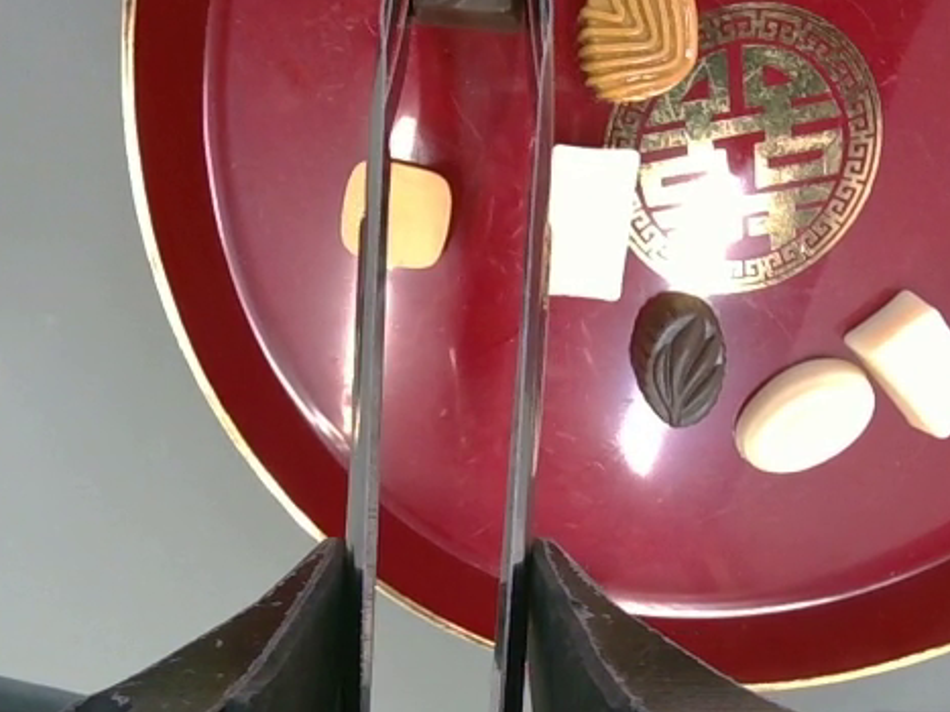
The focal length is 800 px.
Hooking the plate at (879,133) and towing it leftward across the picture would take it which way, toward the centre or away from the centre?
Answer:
toward the centre
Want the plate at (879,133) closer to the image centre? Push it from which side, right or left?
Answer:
right
